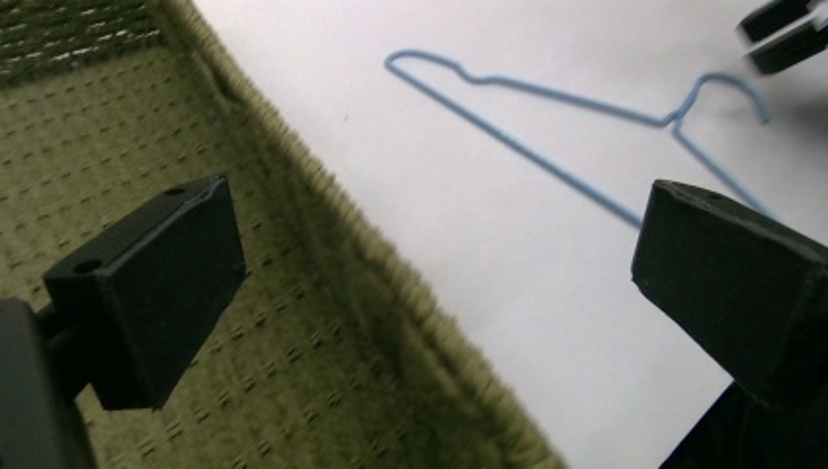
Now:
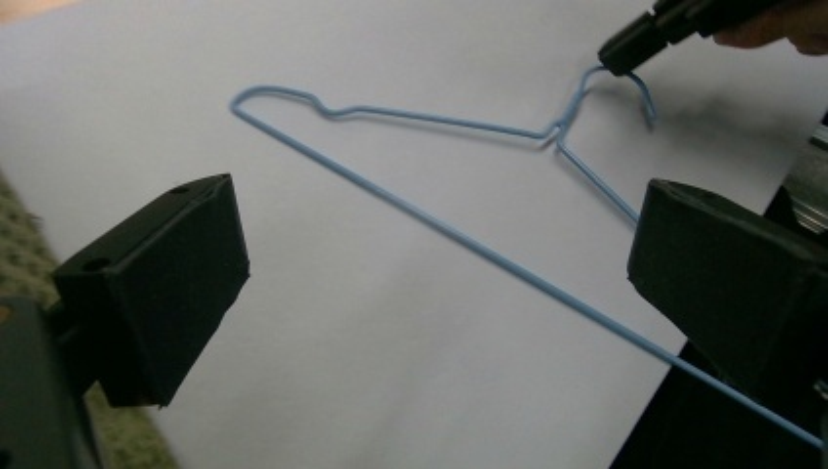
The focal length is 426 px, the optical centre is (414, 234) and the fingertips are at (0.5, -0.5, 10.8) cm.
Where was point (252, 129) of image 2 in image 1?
[404, 82]
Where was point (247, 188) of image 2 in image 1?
[403, 128]
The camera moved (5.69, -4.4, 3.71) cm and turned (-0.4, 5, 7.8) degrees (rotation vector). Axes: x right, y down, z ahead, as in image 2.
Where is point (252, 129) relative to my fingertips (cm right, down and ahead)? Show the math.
Match in image 1: (404, 82)
Lens distortion: small
With the camera's turn undone = (404, 82) rotated by (0.4, -5, -7.8) degrees = (346, 83)
Disparity in x = 346 − 252 = 94 px
Pixels from centre = 346 − 414 = -68 px
Depth = (focal length × move right − pixels from centre × move ahead) / disparity = (426 × 5.69 − (-68) × 3.71) / 94 = (2423.94 − (-252.28)) / 94 = 2676.22 / 94 = 28.5 cm
Right of the camera = (x − centre x) × depth / focal length = (252 − 414) × 28.5 / 426 = -10.8 cm
Down from the camera = (y − centre y) × depth / focal length = (129 − 234) × 28.5 / 426 = -7.0 cm
Offset = (right, down, depth) − fingertips = (-10.8, -7.0, 28.5) − (0.5, -0.5, 10.8) = (-11.3, -6.5, 17.7) cm
Between the fingers? no
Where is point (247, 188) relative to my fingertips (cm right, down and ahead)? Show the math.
Match in image 1: (403, 128)
Lens distortion: small
With the camera's turn undone = (403, 128) rotated by (0.4, -5, -7.8) degrees = (351, 129)
Disparity in x = 351 − 247 = 104 px
Pixels from centre = 351 − 414 = -63 px
Depth = (focal length × move right − pixels from centre × move ahead) / disparity = (426 × 5.69 − (-63) × 3.71) / 104 = (2423.94 − (-233.73)) / 104 = 2657.67 / 104 = 25.6 cm
Right of the camera = (x − centre x) × depth / focal length = (247 − 414) × 25.6 / 426 = -10.0 cm
Down from the camera = (y − centre y) × depth / focal length = (188 − 234) × 25.6 / 426 = -2.8 cm
Offset = (right, down, depth) − fingertips = (-10.0, -2.8, 25.6) − (0.5, -0.5, 10.8) = (-10.5, -2.3, 14.8) cm
Between the fingers? no
